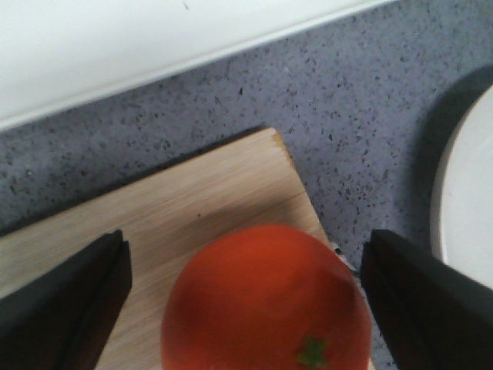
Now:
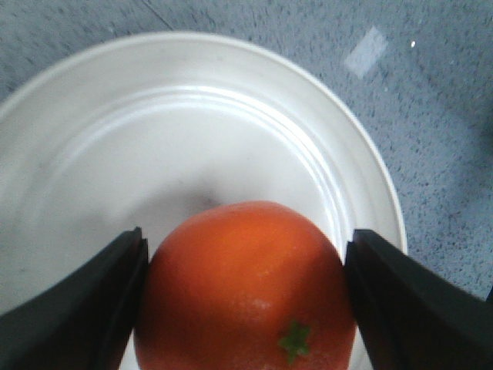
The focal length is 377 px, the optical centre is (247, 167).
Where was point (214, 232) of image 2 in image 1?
moved
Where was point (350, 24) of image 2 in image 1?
out of view
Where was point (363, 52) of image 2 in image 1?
out of view
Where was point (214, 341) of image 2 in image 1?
moved
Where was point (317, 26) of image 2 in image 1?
out of view
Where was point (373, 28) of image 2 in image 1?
out of view
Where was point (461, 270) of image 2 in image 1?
out of view
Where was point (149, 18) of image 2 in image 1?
out of view
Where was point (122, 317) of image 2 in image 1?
on the gripper
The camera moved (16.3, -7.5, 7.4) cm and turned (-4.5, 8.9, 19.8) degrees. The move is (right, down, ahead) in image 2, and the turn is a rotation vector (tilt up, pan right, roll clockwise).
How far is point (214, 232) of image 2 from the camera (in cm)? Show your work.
Same point in image 1: it moved, so can't triangulate
Depth by eye ~ 10.8 cm
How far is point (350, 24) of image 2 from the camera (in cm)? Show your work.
Same point in image 1: out of view, so can't triangulate
Depth by eye ~ 23.9 cm
